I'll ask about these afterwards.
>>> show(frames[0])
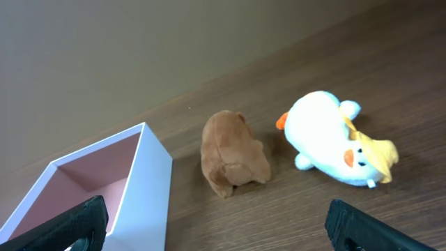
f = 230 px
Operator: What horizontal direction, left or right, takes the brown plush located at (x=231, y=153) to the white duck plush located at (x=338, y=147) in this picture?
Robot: right
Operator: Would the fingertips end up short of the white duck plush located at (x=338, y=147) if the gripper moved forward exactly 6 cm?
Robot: yep
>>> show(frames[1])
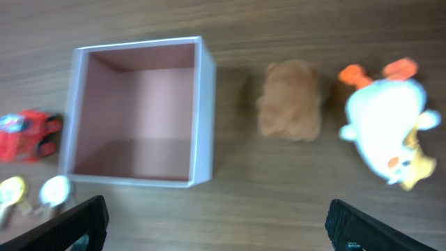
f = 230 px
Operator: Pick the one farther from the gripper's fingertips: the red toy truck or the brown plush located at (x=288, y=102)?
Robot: the red toy truck
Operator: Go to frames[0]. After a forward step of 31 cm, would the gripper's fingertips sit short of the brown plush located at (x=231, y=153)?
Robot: nope
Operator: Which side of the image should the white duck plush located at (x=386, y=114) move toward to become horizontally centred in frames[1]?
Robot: left
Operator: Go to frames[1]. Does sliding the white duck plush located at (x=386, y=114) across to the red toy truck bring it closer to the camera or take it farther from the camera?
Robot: farther
